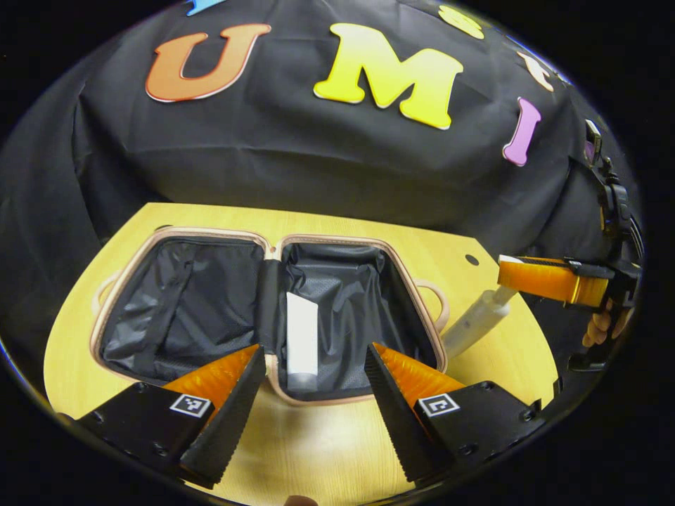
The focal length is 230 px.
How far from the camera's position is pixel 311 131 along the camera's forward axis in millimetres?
397

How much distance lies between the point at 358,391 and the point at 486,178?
26.75 inches

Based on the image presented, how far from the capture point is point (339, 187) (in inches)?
19.94

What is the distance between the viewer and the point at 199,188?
0.439 metres

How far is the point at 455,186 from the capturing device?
53.8cm

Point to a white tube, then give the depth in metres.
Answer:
(301,337), 0.267 metres

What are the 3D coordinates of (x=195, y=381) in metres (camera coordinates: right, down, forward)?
(-0.070, 0.074, 0.077)

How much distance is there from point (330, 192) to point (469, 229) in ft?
1.637

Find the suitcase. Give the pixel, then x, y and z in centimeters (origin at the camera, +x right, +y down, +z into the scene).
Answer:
(202,230), at (-22.7, -4.3, 32.5)

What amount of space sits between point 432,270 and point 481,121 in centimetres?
48.2

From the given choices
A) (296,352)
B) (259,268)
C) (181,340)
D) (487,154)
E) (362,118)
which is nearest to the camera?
(181,340)

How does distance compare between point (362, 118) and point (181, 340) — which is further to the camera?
point (362, 118)

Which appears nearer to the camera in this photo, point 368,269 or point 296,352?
point 296,352

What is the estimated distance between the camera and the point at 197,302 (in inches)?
9.52

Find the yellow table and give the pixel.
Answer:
(321,450)

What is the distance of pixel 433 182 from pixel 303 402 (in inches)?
23.18

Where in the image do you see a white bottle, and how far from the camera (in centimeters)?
(476, 323), 23.9 centimeters

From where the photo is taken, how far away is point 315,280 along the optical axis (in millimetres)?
372

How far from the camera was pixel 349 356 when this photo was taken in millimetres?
273

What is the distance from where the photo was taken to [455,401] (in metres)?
0.061

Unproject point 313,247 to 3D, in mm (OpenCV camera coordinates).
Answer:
(-41, -10, 383)
